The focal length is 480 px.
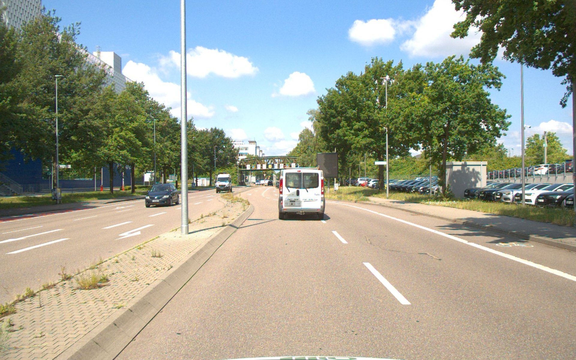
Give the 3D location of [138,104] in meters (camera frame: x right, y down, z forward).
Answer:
(-22.50, -10.13, 70.58)

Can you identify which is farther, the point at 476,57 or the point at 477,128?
the point at 477,128

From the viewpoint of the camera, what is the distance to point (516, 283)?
25.0ft

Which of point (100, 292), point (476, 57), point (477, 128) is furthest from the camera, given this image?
point (477, 128)

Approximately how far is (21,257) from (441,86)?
2420cm

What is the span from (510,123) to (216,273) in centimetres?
2499

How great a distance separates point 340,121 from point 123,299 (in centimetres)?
4522

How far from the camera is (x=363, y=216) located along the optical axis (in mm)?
21969

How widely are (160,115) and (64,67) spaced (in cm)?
2783

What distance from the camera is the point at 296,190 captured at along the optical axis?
18587 millimetres

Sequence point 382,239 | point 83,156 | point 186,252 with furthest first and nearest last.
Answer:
point 83,156, point 382,239, point 186,252

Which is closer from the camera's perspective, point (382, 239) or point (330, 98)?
point (382, 239)

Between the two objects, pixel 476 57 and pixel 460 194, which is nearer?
pixel 476 57

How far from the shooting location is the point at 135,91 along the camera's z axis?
71273 millimetres

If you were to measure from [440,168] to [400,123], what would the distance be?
424 centimetres

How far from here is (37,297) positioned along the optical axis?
5736mm

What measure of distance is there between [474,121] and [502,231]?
1475 centimetres

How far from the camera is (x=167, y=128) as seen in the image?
75713 millimetres

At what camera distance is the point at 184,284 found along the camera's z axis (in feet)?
23.1

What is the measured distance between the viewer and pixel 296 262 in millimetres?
9220

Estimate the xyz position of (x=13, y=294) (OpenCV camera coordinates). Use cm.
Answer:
(-390, 156, 676)

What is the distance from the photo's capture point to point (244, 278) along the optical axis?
7.71 m

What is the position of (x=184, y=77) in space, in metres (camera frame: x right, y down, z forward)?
(-2.74, -2.40, 12.27)
